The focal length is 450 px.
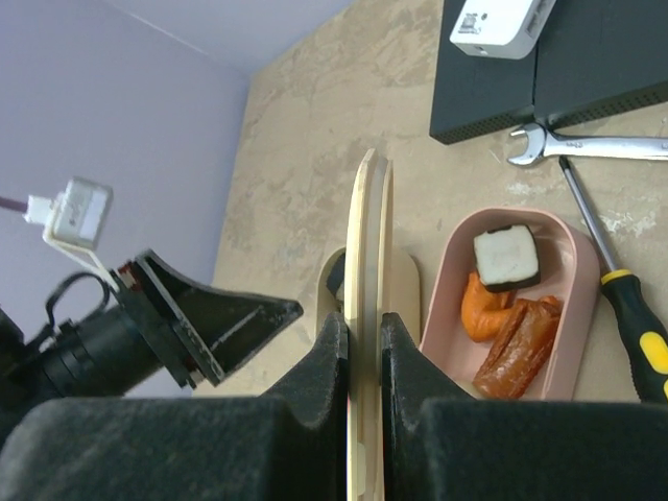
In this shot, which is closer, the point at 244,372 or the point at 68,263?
the point at 244,372

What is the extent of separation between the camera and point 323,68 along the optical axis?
2.053ft

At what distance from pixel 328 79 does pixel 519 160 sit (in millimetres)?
347

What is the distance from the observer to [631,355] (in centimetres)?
23.3

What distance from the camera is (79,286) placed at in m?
0.675

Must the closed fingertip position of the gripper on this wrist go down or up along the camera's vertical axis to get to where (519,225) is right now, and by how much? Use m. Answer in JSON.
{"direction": "up", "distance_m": 0.045}

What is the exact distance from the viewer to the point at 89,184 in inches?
11.70

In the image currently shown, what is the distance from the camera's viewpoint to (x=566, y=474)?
0.096ft

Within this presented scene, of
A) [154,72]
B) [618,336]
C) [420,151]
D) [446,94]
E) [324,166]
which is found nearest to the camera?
[618,336]

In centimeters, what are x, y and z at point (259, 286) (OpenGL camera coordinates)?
(-10.0, -4.9, -63.0)

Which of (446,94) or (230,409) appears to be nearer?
(230,409)

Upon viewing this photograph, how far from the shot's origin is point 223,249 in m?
0.754

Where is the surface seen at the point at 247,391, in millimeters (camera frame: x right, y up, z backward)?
(-110, -182, -591)

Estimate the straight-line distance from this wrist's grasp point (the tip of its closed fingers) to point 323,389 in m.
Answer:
0.064

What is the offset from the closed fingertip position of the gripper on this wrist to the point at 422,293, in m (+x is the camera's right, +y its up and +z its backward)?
(0.067, -0.010, -0.244)

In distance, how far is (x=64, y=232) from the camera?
0.285 metres

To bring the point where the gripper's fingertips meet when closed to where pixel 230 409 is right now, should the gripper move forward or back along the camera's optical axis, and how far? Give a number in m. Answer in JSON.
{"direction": "back", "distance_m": 0.110}

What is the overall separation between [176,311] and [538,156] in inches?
10.83

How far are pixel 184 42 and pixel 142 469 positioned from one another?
87.1 centimetres

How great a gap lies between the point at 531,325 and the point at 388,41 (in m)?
0.380

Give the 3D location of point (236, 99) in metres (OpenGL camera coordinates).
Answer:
(-0.174, 0.271, -0.834)

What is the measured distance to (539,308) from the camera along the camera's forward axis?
27.9 cm

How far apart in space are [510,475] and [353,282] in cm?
9.5

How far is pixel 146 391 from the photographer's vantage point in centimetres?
71.7

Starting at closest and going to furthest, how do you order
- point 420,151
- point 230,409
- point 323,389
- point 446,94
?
point 230,409, point 323,389, point 446,94, point 420,151

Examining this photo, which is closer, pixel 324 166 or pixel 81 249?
pixel 81 249

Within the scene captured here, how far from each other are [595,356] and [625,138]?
0.142 m
